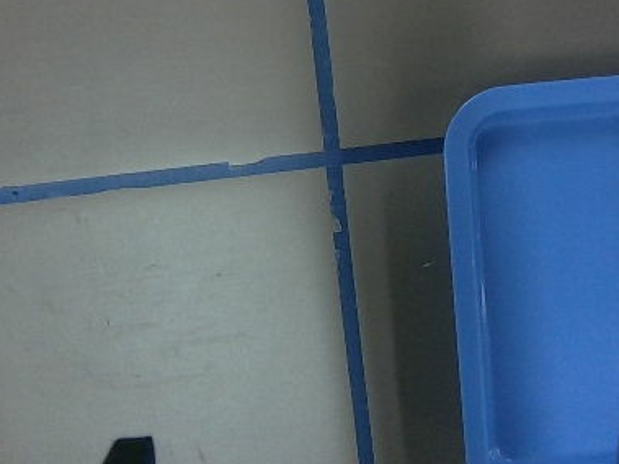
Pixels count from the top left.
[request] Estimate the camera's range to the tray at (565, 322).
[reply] Roughly 0.483 m.
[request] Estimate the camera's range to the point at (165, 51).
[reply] Roughly 0.452 m.
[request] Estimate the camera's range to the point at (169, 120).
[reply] Roughly 0.460 m.
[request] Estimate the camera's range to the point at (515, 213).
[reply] Roughly 0.469 m.
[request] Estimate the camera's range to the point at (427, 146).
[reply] Roughly 0.463 m.
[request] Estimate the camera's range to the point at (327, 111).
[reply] Roughly 0.459 m.
